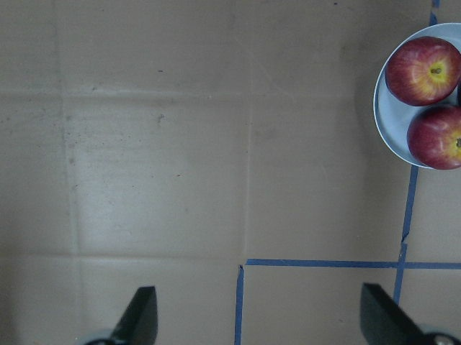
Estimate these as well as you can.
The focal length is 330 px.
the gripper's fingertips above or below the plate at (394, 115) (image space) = below
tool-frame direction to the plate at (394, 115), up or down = up
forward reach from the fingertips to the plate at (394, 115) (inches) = 11.4
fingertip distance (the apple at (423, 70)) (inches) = 13.2
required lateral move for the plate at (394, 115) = right
